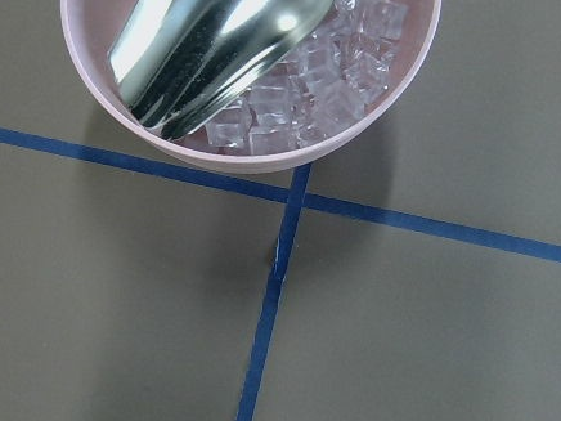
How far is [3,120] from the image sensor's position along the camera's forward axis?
15.91 inches

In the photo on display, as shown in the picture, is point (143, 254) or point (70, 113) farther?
point (70, 113)

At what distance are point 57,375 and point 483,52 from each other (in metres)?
0.35

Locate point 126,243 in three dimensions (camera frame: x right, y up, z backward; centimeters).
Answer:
(-10.0, -2.2, -38.2)

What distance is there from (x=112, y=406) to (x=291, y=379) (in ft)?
0.37

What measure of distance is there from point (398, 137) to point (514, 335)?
0.14 meters

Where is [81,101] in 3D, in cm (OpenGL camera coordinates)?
(-13.8, 7.6, -40.8)

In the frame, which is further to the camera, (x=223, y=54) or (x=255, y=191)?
(x=255, y=191)

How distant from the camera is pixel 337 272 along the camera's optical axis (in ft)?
1.24

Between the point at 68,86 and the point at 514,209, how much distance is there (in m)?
0.31

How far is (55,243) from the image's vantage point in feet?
1.25

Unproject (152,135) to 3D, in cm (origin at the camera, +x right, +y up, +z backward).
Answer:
(-6.4, 3.7, -29.7)

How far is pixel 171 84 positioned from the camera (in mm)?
340

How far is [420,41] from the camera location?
1.068 feet

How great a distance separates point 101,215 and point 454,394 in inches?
9.82

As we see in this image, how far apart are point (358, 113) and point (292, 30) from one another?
59mm

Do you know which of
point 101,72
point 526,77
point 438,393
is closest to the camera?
point 101,72

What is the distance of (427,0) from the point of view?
33.1cm

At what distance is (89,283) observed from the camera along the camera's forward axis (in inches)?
14.77

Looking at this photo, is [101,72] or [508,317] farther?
[508,317]

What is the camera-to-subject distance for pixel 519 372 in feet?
1.20

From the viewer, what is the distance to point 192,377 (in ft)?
1.18

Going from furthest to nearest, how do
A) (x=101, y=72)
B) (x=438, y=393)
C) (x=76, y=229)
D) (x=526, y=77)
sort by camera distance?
(x=526, y=77), (x=76, y=229), (x=438, y=393), (x=101, y=72)
